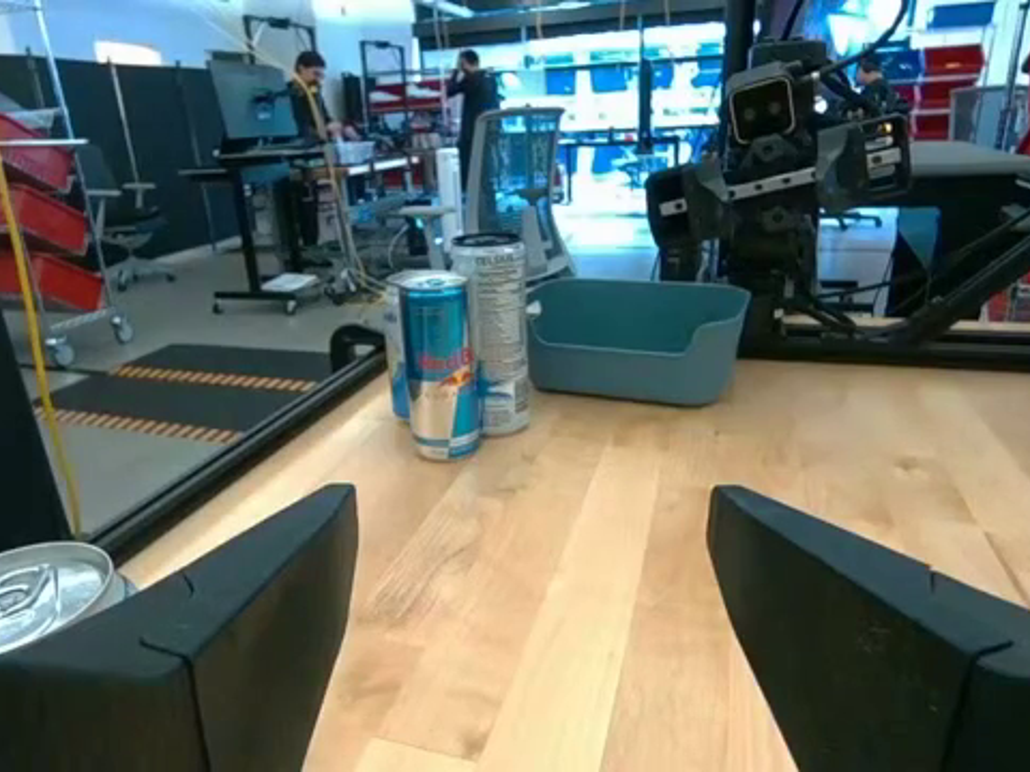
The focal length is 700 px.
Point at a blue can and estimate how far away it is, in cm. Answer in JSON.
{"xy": [432, 290], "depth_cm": 52.5}
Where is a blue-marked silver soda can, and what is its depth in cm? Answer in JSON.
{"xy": [41, 586], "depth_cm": 20.4}
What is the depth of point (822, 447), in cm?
55.4
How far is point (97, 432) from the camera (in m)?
2.682
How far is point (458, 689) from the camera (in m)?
0.339
